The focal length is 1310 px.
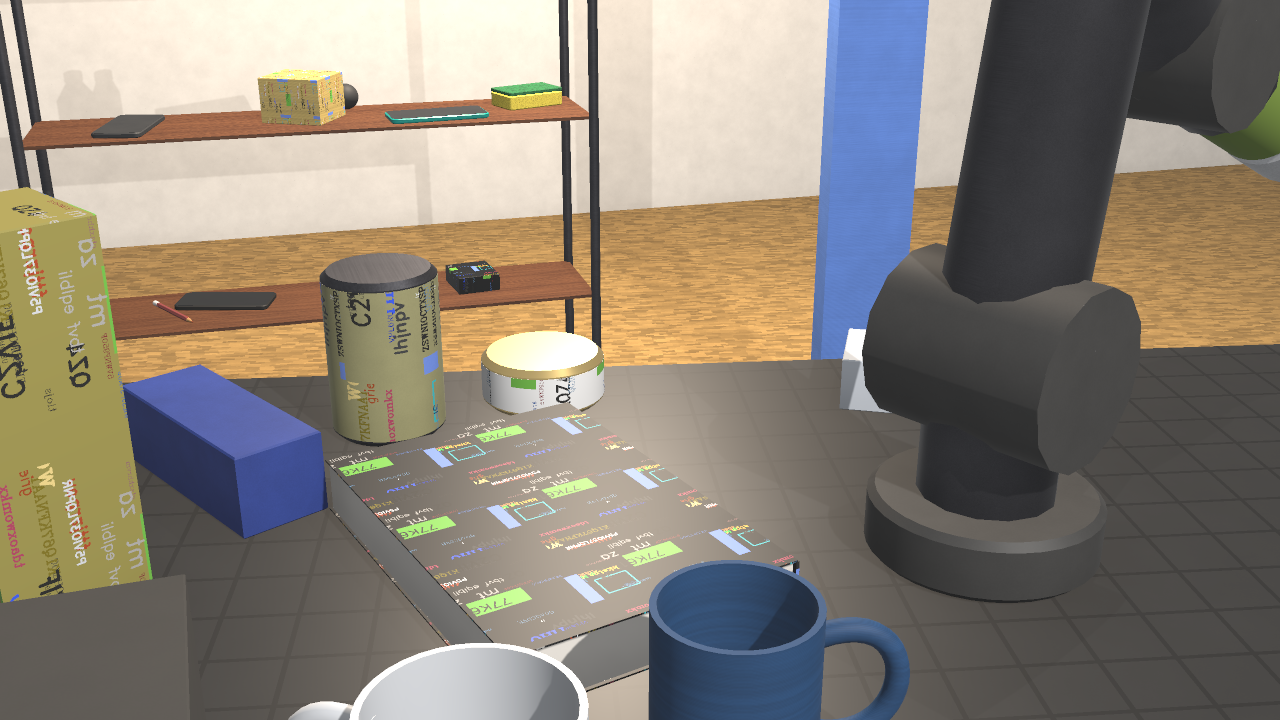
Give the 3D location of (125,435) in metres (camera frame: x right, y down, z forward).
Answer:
(-0.246, 0.036, 0.626)

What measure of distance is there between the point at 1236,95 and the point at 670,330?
2250mm

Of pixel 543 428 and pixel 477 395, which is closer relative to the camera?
pixel 543 428

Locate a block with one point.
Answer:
(226, 449)

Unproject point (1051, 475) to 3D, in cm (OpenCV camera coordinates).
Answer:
(21.3, 6.0, 67.7)

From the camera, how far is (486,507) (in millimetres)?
694

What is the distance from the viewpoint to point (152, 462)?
0.798 m

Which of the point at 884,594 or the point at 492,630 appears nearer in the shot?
the point at 492,630

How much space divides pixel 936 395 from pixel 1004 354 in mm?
47

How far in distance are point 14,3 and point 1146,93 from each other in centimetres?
182.3

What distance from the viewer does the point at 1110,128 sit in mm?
620

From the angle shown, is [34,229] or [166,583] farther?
[34,229]

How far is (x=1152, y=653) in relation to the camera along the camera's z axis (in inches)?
24.54

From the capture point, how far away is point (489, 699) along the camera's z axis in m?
0.496

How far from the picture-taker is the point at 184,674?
1.437 ft

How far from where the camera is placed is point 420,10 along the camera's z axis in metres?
3.626

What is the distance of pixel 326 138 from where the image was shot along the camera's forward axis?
367.5 centimetres

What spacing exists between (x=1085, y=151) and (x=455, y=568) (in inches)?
14.21

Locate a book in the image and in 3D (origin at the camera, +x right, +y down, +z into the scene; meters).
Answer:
[536, 535], at (-0.053, 0.089, 0.665)
